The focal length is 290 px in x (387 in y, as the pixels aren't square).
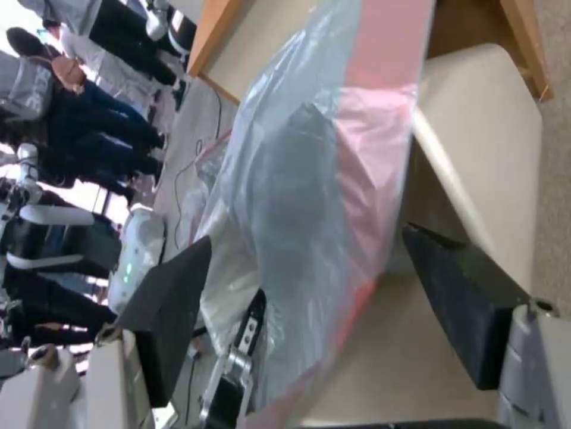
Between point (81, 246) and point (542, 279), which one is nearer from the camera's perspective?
point (542, 279)

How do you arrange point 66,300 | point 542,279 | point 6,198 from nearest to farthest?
point 542,279 < point 6,198 < point 66,300

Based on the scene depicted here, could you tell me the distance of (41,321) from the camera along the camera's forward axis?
5.751ft

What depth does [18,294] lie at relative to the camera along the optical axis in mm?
1638

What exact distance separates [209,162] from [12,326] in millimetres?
1481

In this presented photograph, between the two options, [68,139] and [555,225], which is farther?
[68,139]

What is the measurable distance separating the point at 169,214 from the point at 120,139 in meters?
0.89

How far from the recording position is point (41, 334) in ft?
5.76

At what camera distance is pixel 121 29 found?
90.80 inches

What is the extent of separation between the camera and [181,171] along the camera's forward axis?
2.09 meters

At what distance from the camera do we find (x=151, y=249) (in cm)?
188.3

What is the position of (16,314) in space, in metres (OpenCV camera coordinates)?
(-1.495, 0.417, 1.586)

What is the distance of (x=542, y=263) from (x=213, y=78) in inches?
21.55

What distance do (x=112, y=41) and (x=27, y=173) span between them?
1.10m

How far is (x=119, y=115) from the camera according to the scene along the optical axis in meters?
2.42

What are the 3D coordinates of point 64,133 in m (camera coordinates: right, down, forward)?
(-1.651, -0.446, 2.130)

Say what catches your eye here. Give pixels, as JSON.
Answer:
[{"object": "trash can", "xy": [493, 131]}]

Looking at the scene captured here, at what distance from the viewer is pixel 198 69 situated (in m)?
0.48
